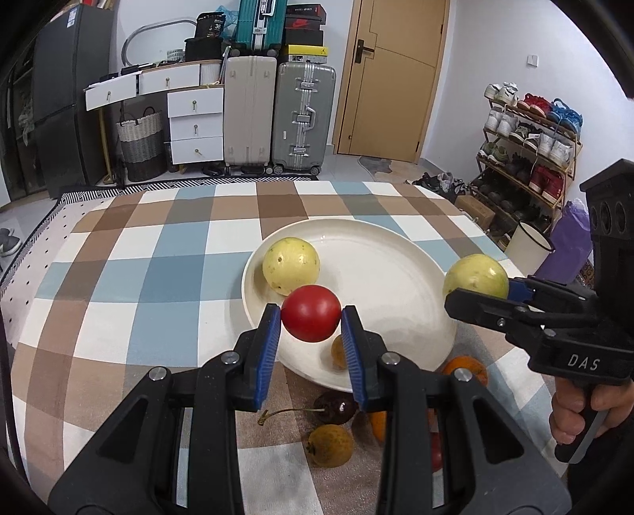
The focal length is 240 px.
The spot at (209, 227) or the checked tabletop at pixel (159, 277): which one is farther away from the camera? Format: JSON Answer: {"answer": "spot at (209, 227)"}
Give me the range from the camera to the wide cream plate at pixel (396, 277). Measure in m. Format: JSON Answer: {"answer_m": 0.315}
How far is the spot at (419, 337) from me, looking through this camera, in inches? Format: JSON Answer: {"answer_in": 9.8}
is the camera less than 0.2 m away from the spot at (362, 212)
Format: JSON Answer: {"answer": false}
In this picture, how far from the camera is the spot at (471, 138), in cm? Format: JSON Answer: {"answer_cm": 187.8}
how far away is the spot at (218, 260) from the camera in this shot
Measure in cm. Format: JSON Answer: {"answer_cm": 31.4}
